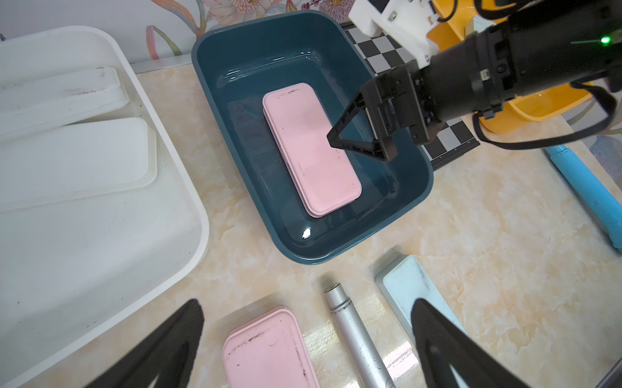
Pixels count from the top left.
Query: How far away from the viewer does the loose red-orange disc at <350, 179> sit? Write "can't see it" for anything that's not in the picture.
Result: can't see it
Query: Is there a white bin in view? (Y/N)
Result: Y
Query: What's the camera's distance to the spot at pixel <351, 355>?
Result: I'd estimate 10.5 inches.
Query: Can you tell how far the spot at pixel <196, 164> is from the camera?
Result: Its depth is about 13.0 inches.
